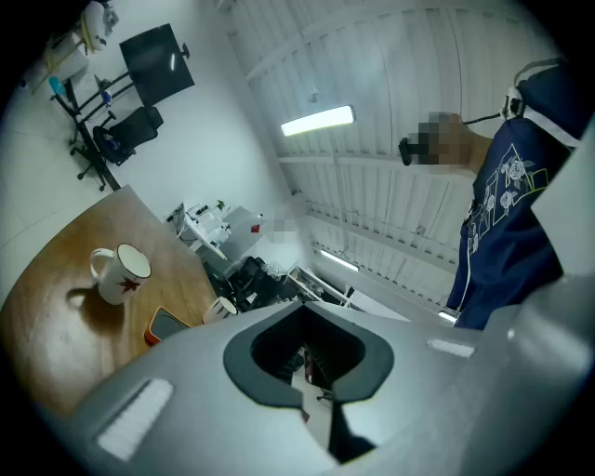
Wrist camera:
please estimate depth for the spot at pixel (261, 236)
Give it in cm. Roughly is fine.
252 cm
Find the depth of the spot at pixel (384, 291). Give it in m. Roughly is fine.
3.39 m
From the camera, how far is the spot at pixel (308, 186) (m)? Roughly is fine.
3.20 m
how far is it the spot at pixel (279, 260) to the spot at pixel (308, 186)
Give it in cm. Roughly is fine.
204 cm
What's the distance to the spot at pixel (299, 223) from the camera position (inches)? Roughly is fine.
150 in
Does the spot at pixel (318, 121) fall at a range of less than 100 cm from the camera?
No
